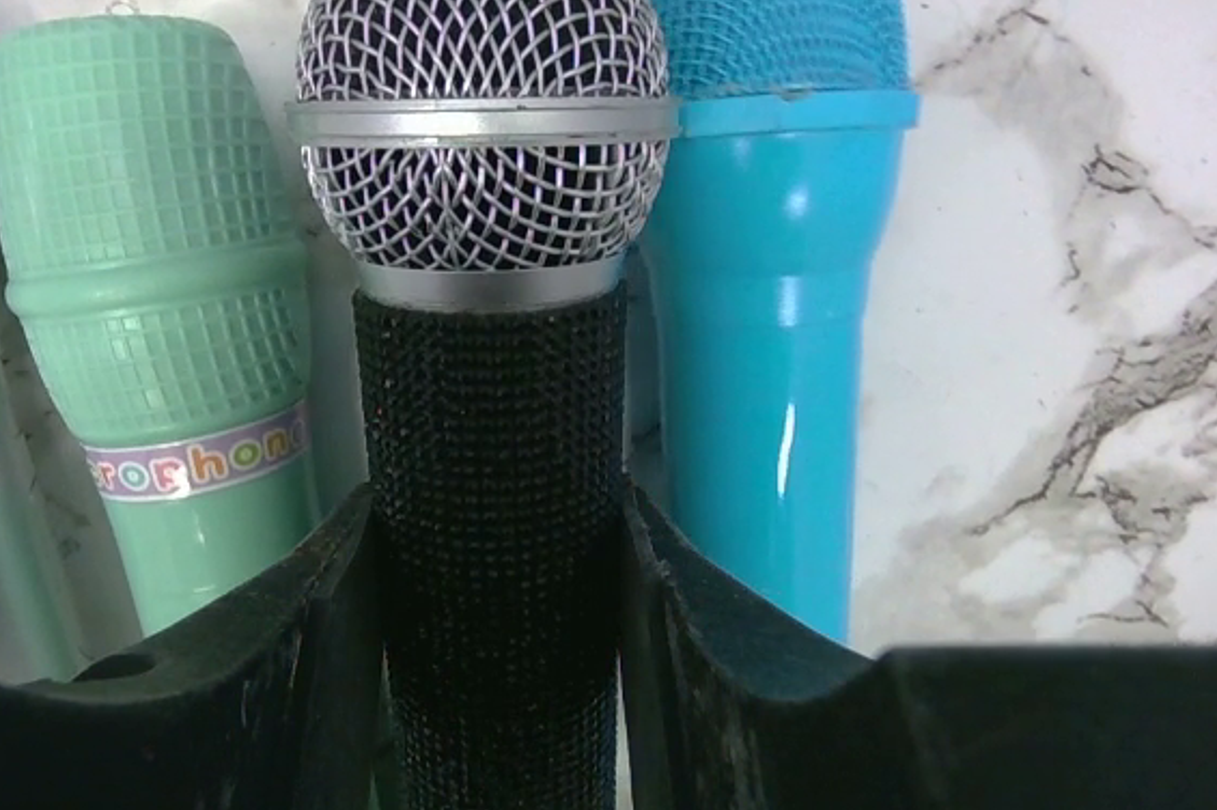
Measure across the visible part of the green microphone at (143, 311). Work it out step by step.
Physical span ≈ 4.2 cm
Opposite edges: (32, 349), (304, 258)
Span in pixels = √((304 − 32)² + (349 − 258)²) = 287 px
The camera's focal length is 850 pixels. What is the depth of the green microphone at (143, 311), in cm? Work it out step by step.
Depth = focal length × physical span / span in pixels = 850 × 4.2 / 287 = 12.4 cm
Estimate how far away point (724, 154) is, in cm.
12.2
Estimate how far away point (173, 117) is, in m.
0.121
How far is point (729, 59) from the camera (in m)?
0.119
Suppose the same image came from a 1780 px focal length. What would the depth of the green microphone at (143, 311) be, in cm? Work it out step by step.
Depth = focal length × physical span / span in pixels = 1780 × 4.2 / 287 = 26.0 cm
